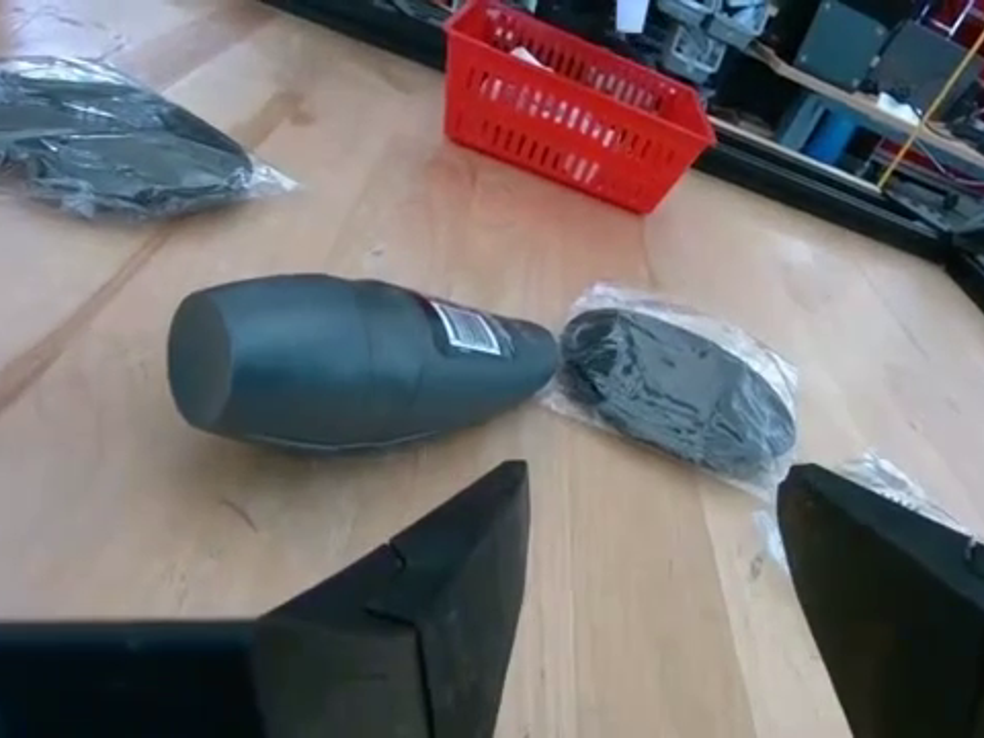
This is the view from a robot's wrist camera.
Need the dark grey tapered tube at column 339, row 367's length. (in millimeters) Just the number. 108
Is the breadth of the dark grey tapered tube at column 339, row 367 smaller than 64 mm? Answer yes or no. yes
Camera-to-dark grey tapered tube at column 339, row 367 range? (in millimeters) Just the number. 159
